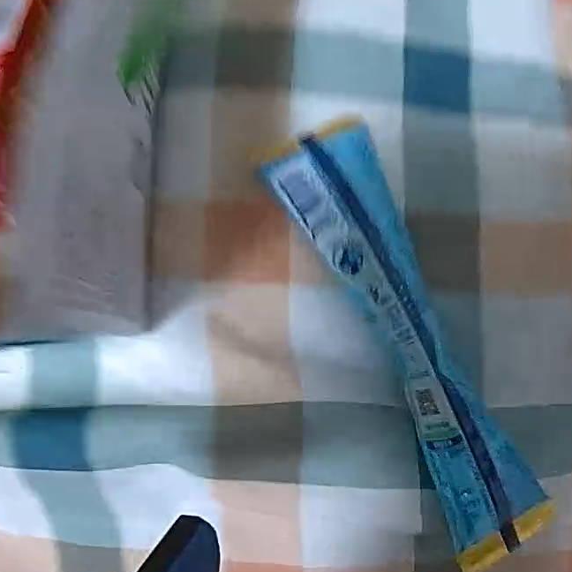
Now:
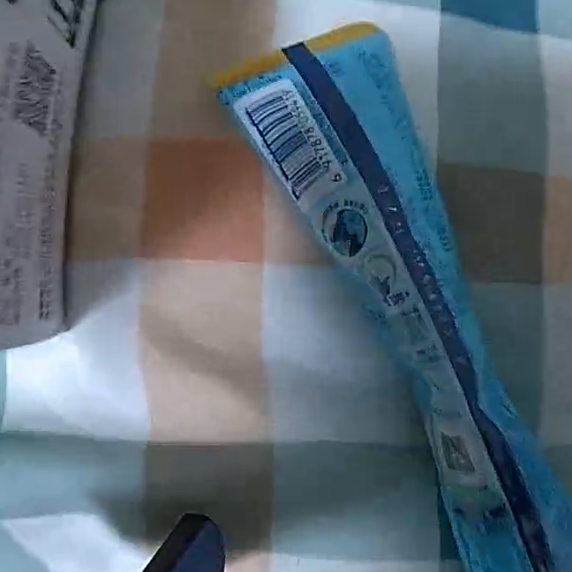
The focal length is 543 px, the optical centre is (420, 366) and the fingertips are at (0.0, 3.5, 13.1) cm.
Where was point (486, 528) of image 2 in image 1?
[450, 454]
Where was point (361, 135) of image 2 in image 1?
[353, 195]
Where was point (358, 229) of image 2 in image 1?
[356, 259]
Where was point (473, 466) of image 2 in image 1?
[438, 410]
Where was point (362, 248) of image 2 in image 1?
[359, 271]
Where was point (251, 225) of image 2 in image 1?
[280, 256]
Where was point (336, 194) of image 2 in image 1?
[341, 236]
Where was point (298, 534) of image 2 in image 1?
[318, 471]
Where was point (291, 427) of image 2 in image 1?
[312, 392]
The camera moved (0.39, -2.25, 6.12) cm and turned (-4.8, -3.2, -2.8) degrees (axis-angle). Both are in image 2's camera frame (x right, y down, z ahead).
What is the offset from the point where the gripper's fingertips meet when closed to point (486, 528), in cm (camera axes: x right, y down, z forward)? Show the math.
Match in image 1: (450, 454)
Lens distortion: small
Without the rotation = (450, 454) rotated by (4.8, 3.2, 2.8) degrees = (477, 410)
Disparity in y = 410 - 528 = -118 px
Pixels from centre = 410 - 366 = 44 px
Depth = (focal length * move down - pixels from centre * move ahead) / disparity = (543 * (-2.25) - 44 * 6.12) / (-118) = (-1221.75 - 269.28) / (-118) = -1491.03 / (-118) = 12.6 cm
Right of the camera ~ 1.6 cm
Down from the camera ~ 3.9 cm
From the fingertips = (right, down, depth) - fingertips = (1.6, 3.9, 12.6) - (0.0, 3.5, 13.1) = (1.6, 0.4, -0.5) cm
Between the fingers? yes
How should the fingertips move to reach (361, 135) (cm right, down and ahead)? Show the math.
Match in image 1: (353, 195)
Lens distortion: large, but it mostly cancels out here
Without the rotation = (353, 195) rotated by (4.8, 3.2, 2.8) degrees = (392, 142)
Disparity in x = 392 - 361 = 31 px
Pixels from centre = 392 - 420 = -28 px
Depth = (focal length * move right - pixels from centre * move ahead) / disparity = (543 * 0.39 - (-28) * 6.12) / 31 = (211.77 - (-171.36)) / 31 = 383.13 / 31 = 12.4 cm
Right of the camera ~ -1.5 cm
Down from the camera ~ -5.7 cm
From the fingertips = (right, down, depth) - fingertips = (-1.5, -5.7, 12.4) - (0.0, 3.5, 13.1) = (-1.5, -9.2, -0.7) cm
Between the fingers? no
